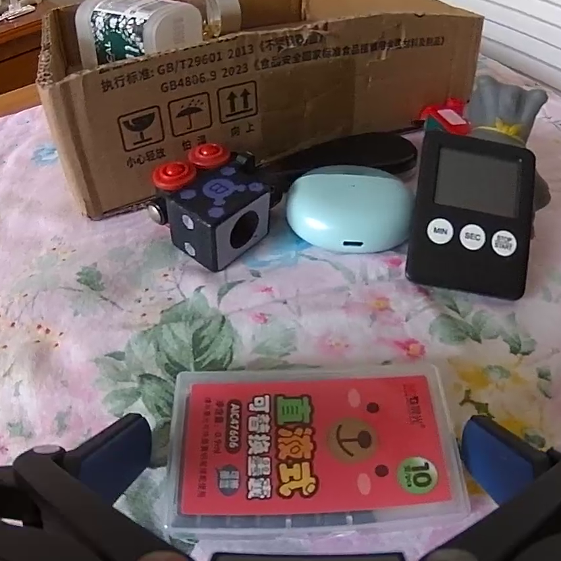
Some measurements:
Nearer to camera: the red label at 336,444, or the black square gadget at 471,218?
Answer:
red label
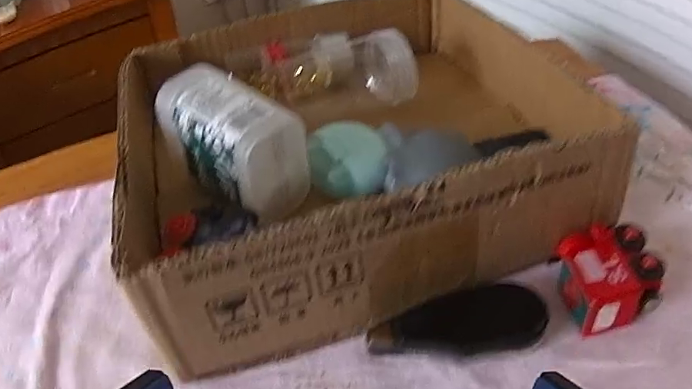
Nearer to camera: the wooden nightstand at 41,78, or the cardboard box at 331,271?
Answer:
cardboard box
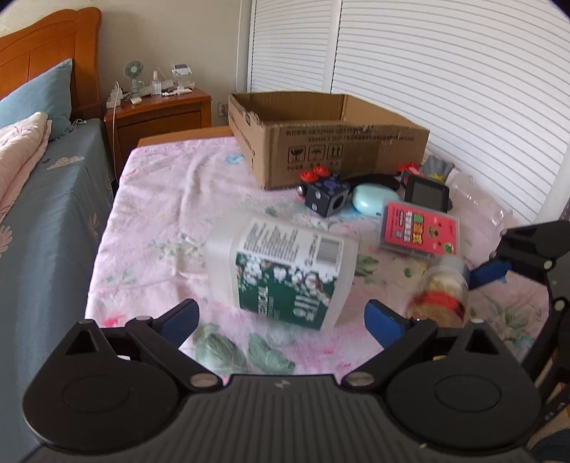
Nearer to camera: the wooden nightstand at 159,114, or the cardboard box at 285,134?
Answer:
cardboard box
